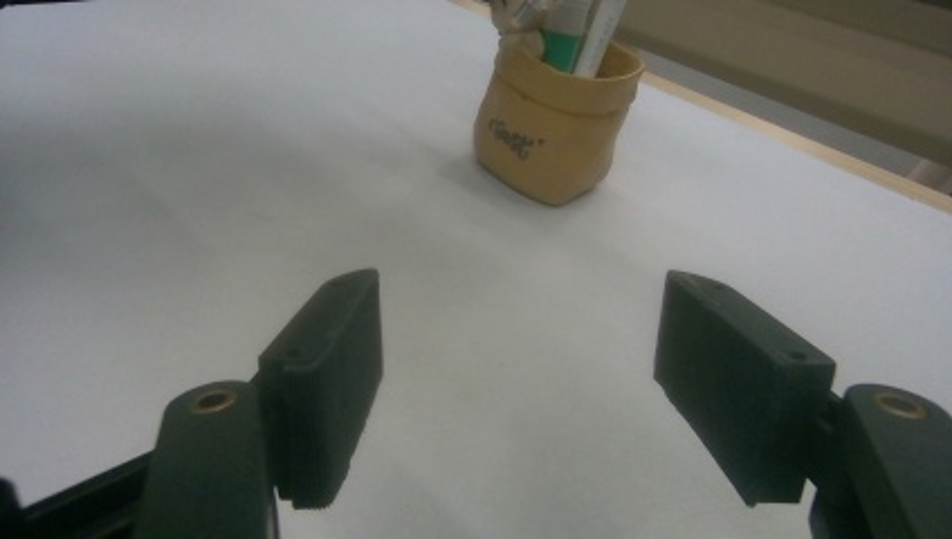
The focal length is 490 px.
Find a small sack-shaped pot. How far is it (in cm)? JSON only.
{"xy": [553, 113], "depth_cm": 24.9}
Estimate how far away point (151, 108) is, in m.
0.30
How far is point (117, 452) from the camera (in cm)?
15.2
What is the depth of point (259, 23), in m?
0.43
